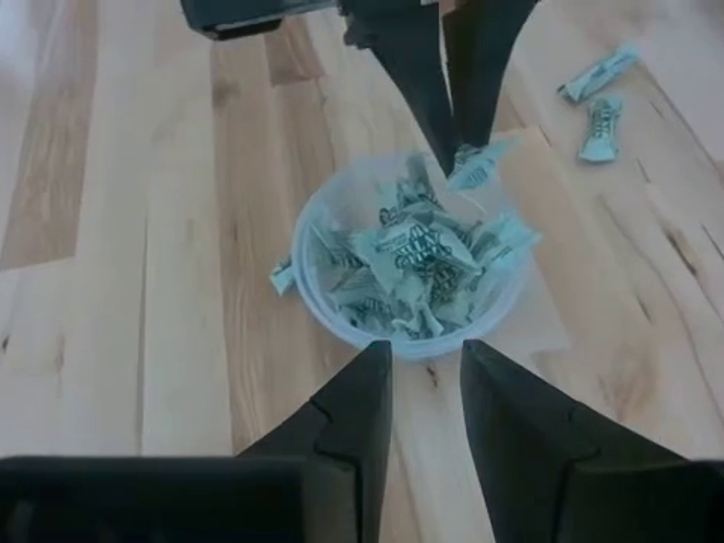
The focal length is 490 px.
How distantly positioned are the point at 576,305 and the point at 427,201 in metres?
0.100

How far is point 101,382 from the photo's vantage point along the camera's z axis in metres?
0.258

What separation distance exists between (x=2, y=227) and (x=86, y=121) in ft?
0.307

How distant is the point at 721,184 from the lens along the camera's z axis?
0.284m

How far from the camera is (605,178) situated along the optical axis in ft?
0.964

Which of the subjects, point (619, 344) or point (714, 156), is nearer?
point (619, 344)

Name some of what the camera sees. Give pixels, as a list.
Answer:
- clear bin (412, 335)

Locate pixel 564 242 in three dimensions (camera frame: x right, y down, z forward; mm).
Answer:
(116, -17, 275)

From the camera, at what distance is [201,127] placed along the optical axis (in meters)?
0.342

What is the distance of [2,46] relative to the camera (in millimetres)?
405

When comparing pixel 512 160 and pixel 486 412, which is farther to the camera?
pixel 512 160

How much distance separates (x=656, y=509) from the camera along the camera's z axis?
0.042 meters

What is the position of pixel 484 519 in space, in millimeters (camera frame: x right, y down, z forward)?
(54, 109, 211)

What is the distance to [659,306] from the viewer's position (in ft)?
0.824

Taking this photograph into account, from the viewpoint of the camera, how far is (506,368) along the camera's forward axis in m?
0.088

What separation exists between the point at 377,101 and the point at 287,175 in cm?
8.6

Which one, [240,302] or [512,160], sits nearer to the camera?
[240,302]

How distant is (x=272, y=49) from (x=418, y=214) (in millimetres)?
241
